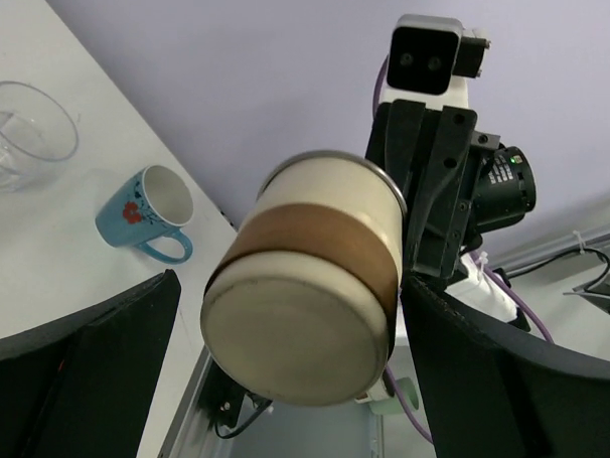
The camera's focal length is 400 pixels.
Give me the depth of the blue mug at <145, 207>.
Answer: The blue mug at <145, 207> appears at a camera distance of 0.438 metres.
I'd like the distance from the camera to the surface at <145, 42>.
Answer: The picture puts the surface at <145, 42> at a depth of 0.634 metres.
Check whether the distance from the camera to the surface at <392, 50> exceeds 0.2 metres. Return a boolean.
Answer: true
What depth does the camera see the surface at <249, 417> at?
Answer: The distance from the camera to the surface at <249, 417> is 0.572 metres.
